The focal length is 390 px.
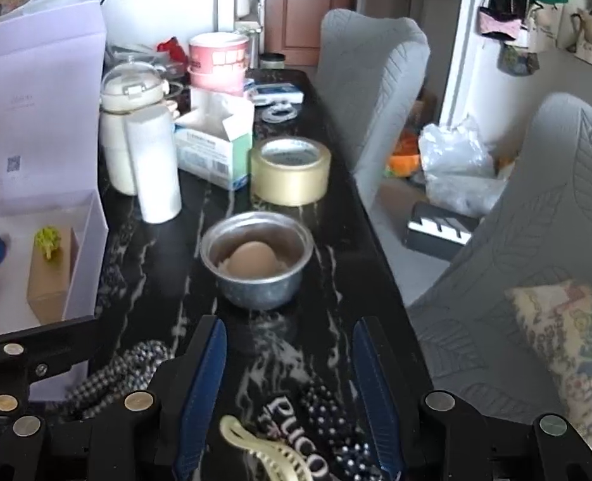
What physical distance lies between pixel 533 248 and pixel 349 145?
0.359 m

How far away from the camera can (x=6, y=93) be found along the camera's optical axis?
0.372m

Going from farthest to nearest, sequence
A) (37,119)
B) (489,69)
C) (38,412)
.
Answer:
(489,69) > (37,119) > (38,412)

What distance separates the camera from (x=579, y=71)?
1519mm

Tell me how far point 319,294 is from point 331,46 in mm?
639

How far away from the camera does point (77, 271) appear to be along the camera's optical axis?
0.295 m

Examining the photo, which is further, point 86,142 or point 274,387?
point 86,142

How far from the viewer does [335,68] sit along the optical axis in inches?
30.72

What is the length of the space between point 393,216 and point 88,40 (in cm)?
151.3

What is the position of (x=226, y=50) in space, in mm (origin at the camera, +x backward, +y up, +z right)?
(-467, 251, -92)

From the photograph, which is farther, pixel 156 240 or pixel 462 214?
pixel 462 214

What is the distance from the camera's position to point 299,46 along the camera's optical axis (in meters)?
3.537

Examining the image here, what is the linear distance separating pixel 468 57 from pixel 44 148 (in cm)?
184.2

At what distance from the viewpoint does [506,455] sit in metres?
0.065

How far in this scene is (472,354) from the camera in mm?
425

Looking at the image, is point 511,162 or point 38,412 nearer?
point 38,412

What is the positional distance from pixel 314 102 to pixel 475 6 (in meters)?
1.299

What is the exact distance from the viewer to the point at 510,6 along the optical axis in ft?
4.470

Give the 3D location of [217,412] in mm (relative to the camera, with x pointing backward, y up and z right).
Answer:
(-269, -130, -58)

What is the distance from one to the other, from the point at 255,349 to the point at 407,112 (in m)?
0.428

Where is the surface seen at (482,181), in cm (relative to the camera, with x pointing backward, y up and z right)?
(-167.1, 27.0, 87.9)

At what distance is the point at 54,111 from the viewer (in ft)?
1.253

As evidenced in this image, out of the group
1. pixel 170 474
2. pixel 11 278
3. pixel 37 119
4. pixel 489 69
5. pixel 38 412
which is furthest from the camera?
pixel 489 69
